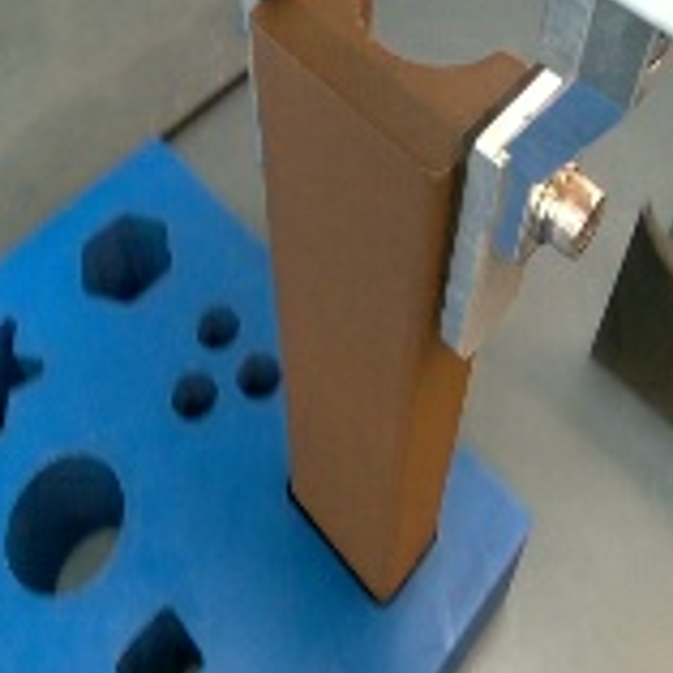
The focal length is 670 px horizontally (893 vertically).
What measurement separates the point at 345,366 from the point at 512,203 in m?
0.063

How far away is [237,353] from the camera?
0.918ft

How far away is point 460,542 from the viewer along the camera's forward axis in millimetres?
239

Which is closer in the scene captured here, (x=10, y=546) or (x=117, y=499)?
(x=10, y=546)

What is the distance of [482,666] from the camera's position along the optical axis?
0.878 ft

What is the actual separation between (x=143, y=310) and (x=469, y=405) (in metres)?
0.155

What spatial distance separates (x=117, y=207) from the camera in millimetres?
321

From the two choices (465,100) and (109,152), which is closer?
(465,100)

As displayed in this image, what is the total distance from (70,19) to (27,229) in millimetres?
94

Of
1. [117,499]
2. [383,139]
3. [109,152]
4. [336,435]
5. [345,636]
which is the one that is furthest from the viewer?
[109,152]

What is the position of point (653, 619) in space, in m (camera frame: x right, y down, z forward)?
(0.131, 0.088, 0.275)

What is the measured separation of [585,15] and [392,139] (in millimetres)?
35

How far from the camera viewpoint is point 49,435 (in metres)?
0.263

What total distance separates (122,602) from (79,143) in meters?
0.230

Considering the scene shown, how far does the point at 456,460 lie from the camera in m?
0.254

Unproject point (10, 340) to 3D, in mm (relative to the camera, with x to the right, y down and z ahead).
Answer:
(-144, 1, 296)

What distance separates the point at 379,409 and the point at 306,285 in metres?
0.029

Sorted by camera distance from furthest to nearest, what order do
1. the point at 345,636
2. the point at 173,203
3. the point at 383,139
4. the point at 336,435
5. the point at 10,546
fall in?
1. the point at 173,203
2. the point at 10,546
3. the point at 345,636
4. the point at 336,435
5. the point at 383,139

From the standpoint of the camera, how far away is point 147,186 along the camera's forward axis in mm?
327

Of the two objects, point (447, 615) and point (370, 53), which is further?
point (447, 615)

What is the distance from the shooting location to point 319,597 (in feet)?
0.757

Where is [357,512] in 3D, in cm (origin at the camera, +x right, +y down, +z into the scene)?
(0.7, 4.0, 20.4)

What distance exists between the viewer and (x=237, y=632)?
22.6 cm
